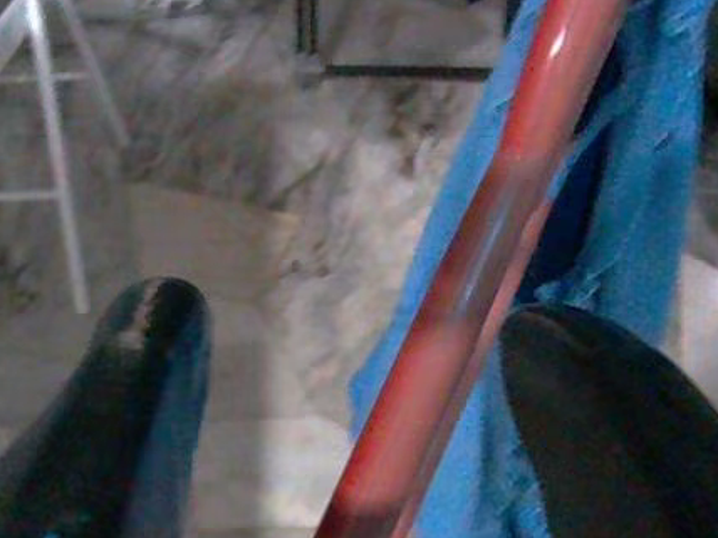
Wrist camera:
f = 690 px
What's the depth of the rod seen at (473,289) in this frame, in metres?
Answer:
Roughly 0.108 metres.
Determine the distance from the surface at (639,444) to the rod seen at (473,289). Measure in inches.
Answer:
roughly 1.6 inches
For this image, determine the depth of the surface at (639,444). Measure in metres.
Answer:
Approximately 0.070 metres.
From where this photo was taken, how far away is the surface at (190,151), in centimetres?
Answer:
I'd estimate 124.0 centimetres.
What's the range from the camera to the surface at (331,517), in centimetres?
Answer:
About 10.3 centimetres from the camera.
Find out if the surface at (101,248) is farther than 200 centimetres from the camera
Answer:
nope
